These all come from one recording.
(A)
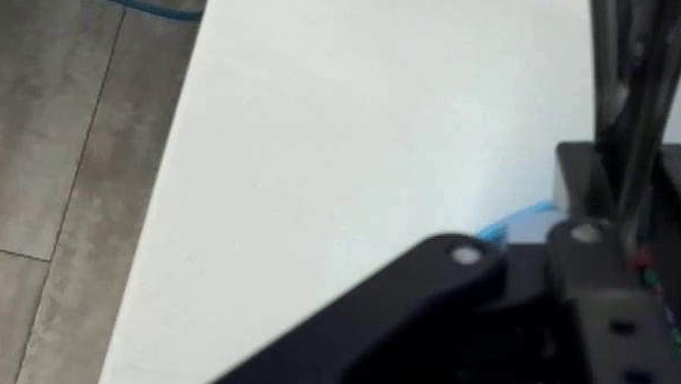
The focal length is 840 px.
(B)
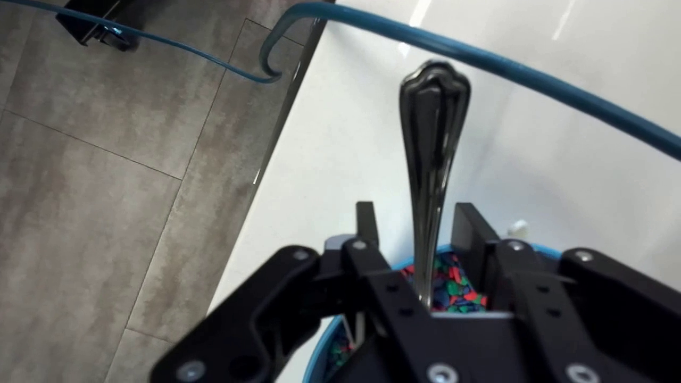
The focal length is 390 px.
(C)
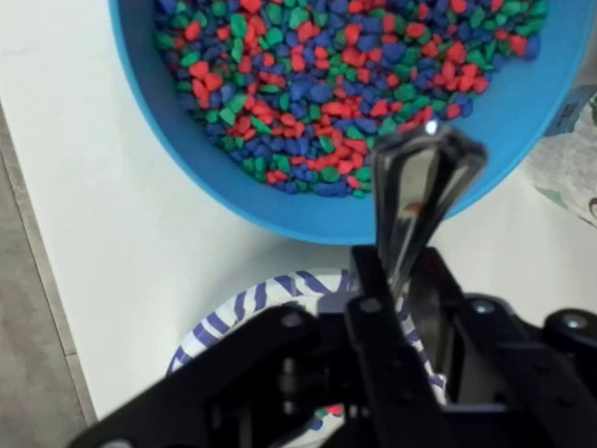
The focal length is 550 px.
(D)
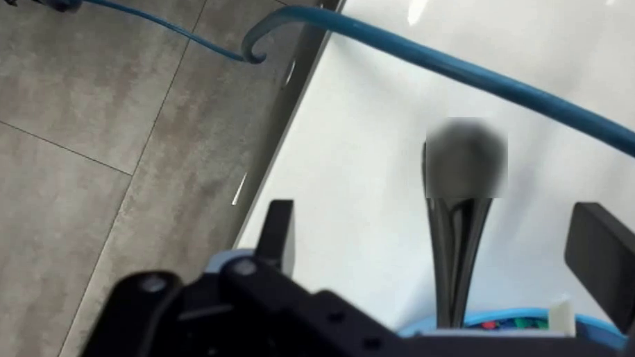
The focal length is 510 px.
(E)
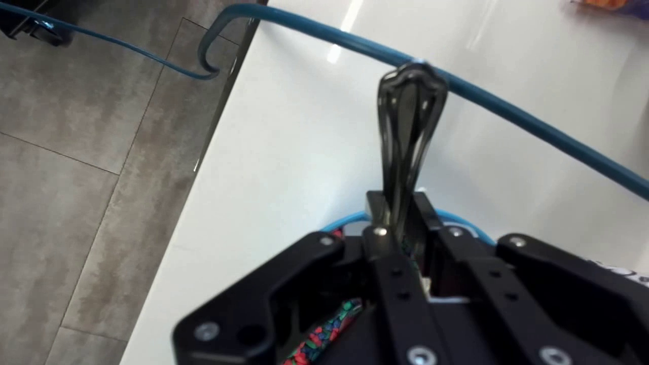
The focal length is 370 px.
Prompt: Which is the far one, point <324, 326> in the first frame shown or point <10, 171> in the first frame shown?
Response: Point <10, 171> in the first frame shown is more distant.

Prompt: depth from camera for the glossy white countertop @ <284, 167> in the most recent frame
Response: That's 25 cm.

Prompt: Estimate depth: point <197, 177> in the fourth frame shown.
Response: The depth is 111 cm.

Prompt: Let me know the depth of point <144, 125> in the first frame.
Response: I'd say 110 cm.

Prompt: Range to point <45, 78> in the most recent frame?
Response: It's roughly 95 cm from the lens.

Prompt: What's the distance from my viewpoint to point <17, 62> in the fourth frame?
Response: Looks like 104 cm.

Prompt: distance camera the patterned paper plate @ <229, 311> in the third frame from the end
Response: It's roughly 25 cm from the lens.

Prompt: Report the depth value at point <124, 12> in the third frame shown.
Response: Roughly 17 cm from the viewpoint.

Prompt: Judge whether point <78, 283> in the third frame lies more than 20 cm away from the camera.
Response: yes

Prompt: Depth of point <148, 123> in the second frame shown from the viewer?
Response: I'd say 103 cm.

